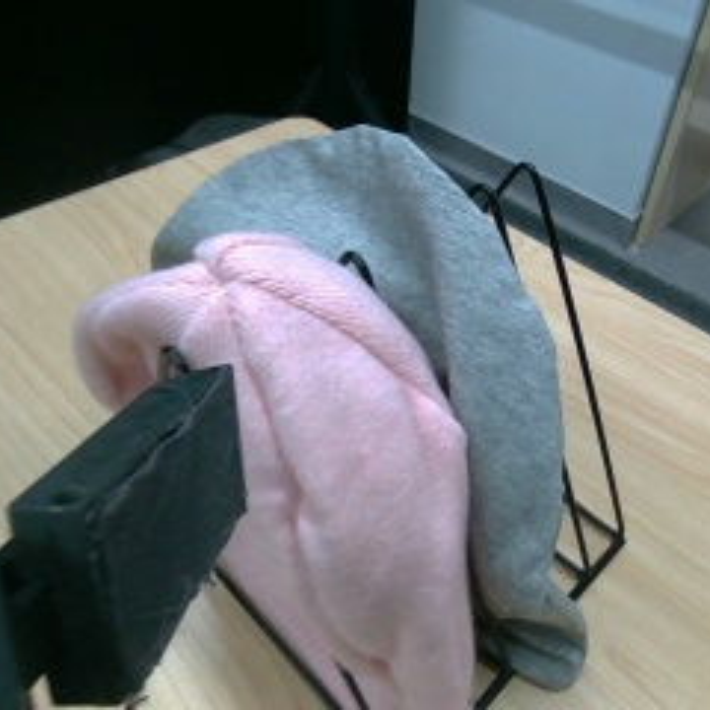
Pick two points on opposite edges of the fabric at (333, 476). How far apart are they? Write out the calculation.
Real size ~ 14.6 cm
Edges: (181, 267), (472, 667)
Apparent size = sqrt((472 - 181)**2 + (667 - 267)**2) = 495 px
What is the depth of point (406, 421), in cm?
18.0
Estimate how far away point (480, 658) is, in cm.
29.2
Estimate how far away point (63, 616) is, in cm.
6.1
